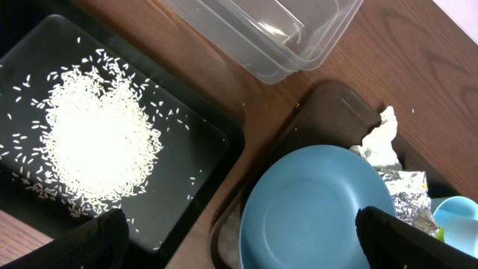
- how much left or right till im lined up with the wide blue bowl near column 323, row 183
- Should be 11.0 cm to the right.
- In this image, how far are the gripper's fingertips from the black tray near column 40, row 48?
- Looks like 29.6 cm.
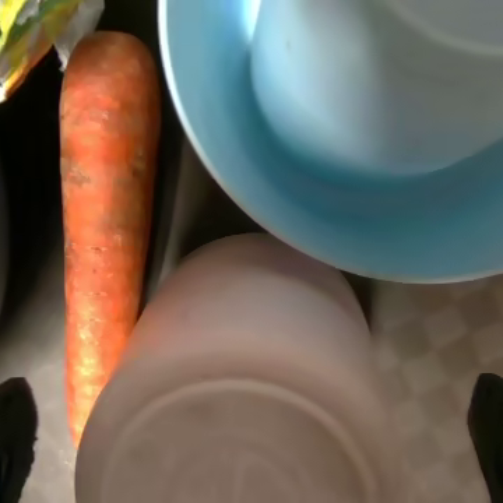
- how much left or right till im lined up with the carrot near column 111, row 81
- Should be 3.5 cm to the left.
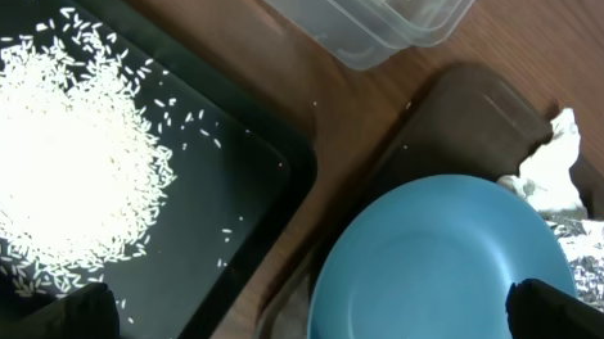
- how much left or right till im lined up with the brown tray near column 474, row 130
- Should be 13.7 cm to the right.
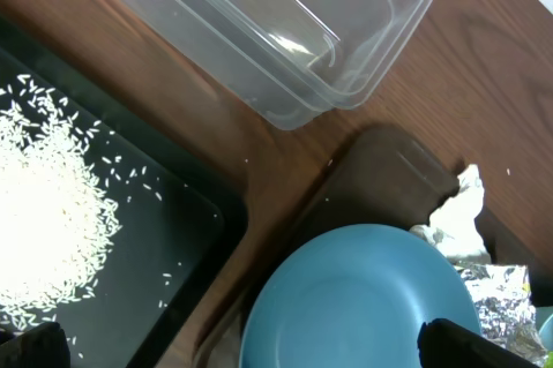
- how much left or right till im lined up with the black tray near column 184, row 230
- Should be 4.4 cm to the left.
